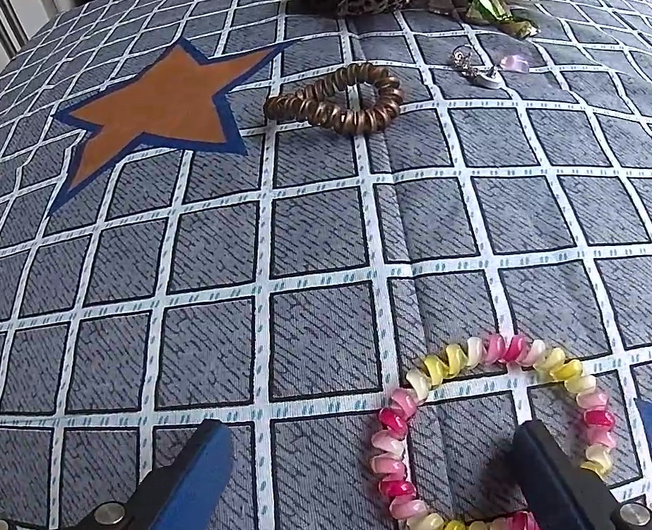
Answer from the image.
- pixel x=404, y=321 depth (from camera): 13.5 cm.
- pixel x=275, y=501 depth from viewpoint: 11.0 cm.
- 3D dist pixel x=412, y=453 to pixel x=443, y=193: 9.7 cm.
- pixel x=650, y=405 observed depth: 10.8 cm.
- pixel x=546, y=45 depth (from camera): 22.7 cm.
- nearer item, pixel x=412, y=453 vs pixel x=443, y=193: Pixel x=412, y=453.
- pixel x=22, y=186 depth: 20.7 cm.
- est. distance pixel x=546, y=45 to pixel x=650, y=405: 22.4 cm.
